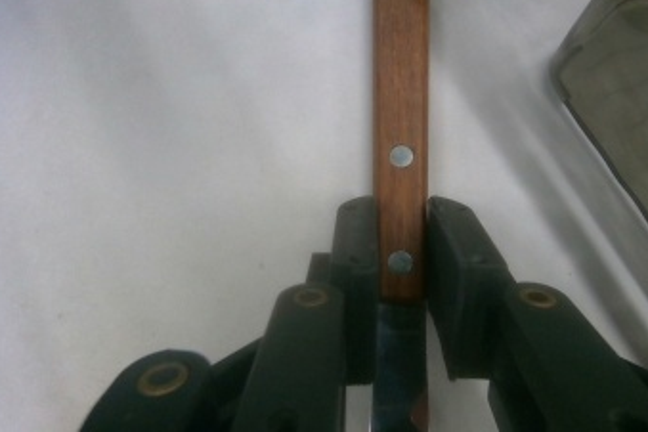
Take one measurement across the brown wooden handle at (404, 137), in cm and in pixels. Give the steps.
Real size ~ 1.1 cm
Edges: (375, 137), (427, 137)
Apparent size = 427 - 375 = 52 px
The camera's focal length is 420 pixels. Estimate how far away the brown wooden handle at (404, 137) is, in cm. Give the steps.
Depth = focal length * real size / apparent size = 420 * 1.1 / 52 = 8.9 cm
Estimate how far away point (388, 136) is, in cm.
9.1
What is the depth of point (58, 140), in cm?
12.4
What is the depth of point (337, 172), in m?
0.12
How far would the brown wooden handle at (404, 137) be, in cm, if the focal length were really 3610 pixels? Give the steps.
Depth = focal length * real size / apparent size = 3610 * 1.1 / 52 = 76.4 cm
